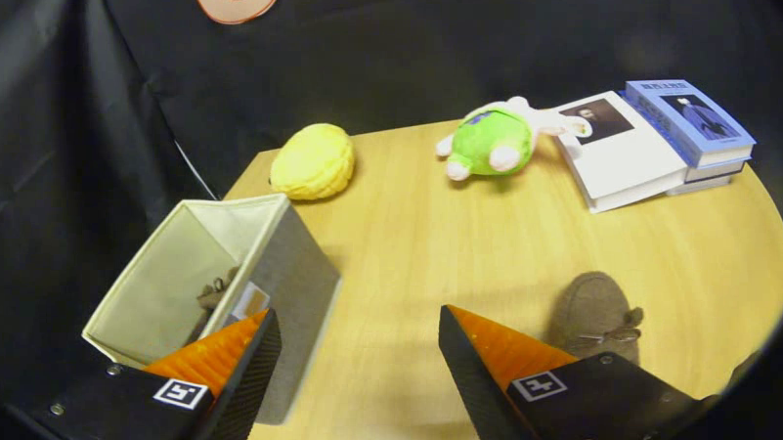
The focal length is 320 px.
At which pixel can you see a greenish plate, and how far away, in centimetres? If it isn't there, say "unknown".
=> unknown
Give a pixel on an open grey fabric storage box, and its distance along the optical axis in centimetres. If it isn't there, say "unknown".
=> (280, 276), 29.3 centimeters
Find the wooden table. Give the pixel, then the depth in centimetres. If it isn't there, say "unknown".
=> (465, 246), 39.5 centimeters
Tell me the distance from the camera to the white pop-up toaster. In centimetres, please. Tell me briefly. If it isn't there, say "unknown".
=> unknown
